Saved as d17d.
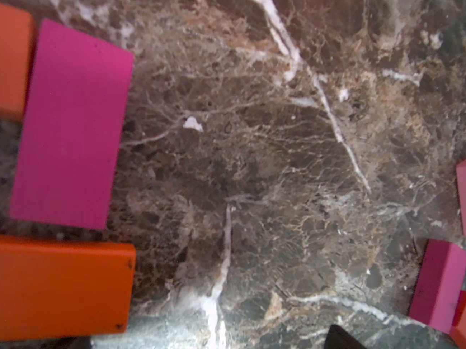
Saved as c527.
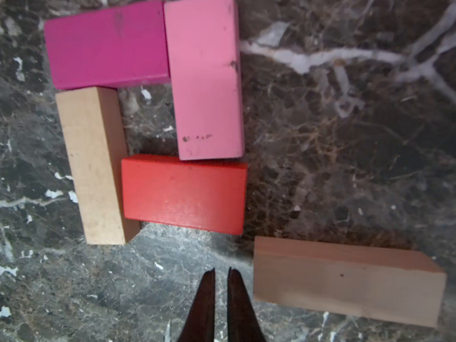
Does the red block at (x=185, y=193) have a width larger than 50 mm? No.
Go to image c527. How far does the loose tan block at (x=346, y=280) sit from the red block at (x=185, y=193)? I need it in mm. 79 mm.
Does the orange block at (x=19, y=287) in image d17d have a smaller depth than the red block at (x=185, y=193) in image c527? Yes.
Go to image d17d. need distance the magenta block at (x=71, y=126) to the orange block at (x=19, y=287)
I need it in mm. 50 mm.
